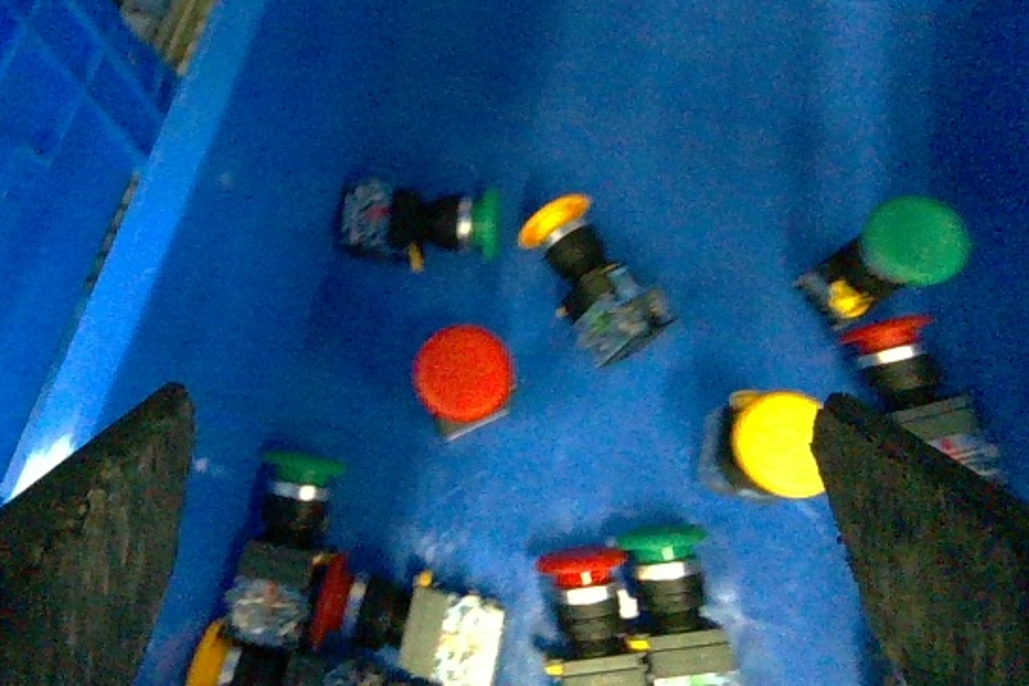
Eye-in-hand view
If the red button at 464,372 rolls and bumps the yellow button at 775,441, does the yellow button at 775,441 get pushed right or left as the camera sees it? right
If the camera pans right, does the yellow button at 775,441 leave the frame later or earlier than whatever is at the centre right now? later
